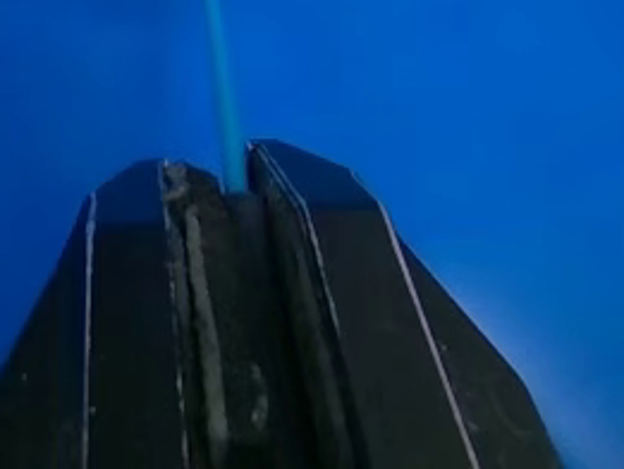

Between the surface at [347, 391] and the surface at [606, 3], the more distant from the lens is the surface at [606, 3].
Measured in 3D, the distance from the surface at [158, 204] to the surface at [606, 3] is 5 inches.
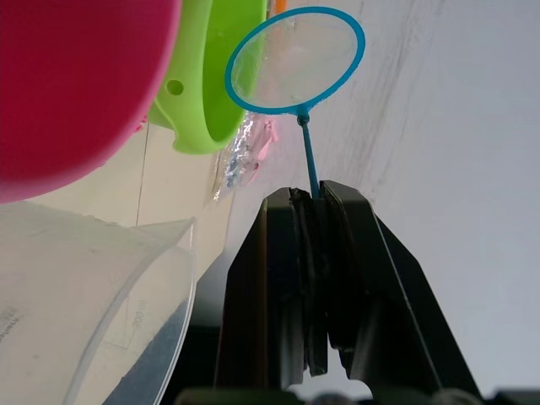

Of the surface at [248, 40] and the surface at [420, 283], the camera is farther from the surface at [248, 40].
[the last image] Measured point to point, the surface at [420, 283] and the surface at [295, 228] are 1 inch apart.
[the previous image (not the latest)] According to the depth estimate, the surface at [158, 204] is 3 inches from the camera.
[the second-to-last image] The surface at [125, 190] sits 3 inches from the camera.
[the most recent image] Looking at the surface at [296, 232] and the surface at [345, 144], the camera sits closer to the surface at [296, 232].
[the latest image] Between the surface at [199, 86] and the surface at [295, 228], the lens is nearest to the surface at [295, 228].
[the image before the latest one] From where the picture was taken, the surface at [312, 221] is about 3 inches away.
